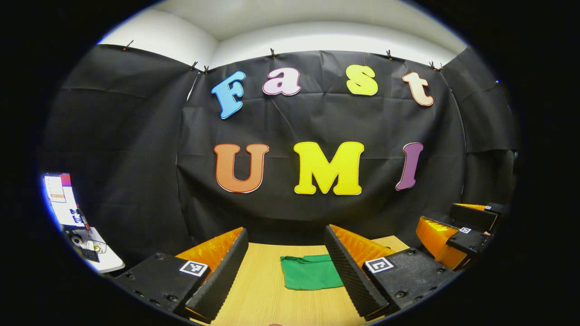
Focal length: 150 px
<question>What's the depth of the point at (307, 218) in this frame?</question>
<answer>25.7 in</answer>
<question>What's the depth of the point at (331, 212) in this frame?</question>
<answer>25.1 in</answer>
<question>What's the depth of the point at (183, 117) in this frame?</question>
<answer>27.3 in</answer>
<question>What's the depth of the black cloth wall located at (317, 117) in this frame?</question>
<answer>25.2 in</answer>
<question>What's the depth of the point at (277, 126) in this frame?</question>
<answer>27.0 in</answer>
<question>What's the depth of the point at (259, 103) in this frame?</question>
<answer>27.4 in</answer>
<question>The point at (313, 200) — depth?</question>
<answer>25.5 in</answer>
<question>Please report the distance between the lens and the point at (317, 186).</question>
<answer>25.3 in</answer>
